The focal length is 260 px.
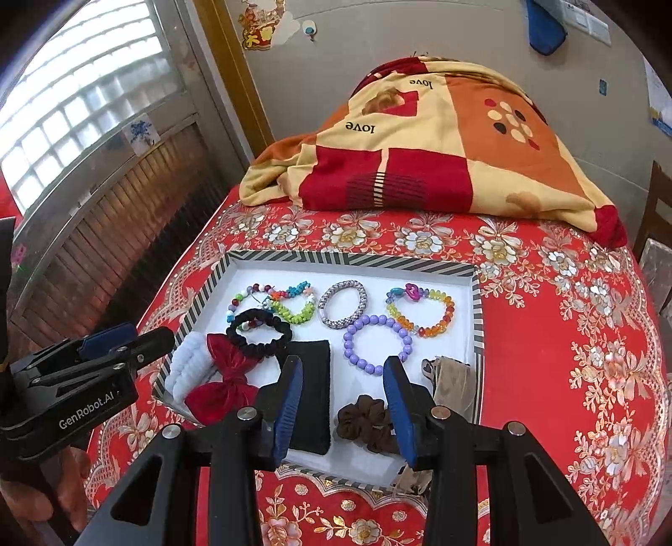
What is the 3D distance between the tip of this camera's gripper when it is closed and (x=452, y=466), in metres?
0.08

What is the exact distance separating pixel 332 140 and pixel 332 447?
0.47 meters

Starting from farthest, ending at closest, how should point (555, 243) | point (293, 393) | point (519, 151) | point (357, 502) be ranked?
point (519, 151) → point (555, 243) → point (357, 502) → point (293, 393)

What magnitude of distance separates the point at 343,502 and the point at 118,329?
238 millimetres

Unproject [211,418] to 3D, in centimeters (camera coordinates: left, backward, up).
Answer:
(12.3, -21.0, -11.7)

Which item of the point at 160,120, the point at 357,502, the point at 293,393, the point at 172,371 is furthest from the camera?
the point at 160,120

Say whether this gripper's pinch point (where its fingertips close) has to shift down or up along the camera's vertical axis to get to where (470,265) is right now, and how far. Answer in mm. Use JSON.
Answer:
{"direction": "up", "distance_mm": 71}

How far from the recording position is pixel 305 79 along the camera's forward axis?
537 millimetres

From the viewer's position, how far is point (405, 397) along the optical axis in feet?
0.29

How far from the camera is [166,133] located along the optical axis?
1.348 feet

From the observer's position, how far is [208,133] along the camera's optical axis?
1.745ft

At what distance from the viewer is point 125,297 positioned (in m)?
0.42

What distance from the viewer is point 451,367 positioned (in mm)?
194

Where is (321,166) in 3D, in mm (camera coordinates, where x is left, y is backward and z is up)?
(30, -413, 231)

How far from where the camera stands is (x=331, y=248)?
0.36 meters

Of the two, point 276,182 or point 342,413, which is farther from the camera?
point 276,182

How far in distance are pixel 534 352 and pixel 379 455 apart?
0.19 metres

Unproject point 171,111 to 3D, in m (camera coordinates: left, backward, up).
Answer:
(0.396, -0.397, 0.442)

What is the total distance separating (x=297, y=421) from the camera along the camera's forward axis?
0.646 feet

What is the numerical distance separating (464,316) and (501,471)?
0.732 feet

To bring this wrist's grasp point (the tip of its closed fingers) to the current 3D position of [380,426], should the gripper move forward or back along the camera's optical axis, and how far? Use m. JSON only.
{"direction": "forward", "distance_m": 0.061}

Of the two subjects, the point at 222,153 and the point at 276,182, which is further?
the point at 222,153

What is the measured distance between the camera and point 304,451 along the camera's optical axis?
206 mm

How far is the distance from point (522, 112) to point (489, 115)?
0.12 meters

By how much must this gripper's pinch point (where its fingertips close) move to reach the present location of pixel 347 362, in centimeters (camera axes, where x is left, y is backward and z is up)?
(-0.8, -12.5, -2.8)

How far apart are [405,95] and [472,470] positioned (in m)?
0.64

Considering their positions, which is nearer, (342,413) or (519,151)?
(342,413)
